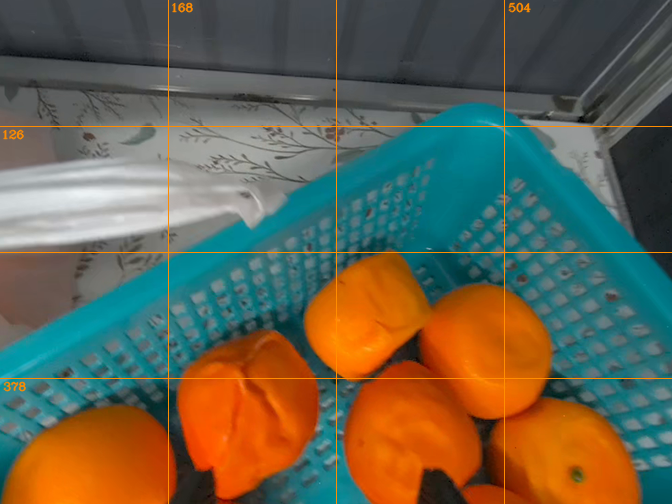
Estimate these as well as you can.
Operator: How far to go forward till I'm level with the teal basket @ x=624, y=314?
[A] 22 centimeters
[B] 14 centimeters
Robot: B
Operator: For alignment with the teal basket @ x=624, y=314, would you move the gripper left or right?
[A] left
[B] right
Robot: B
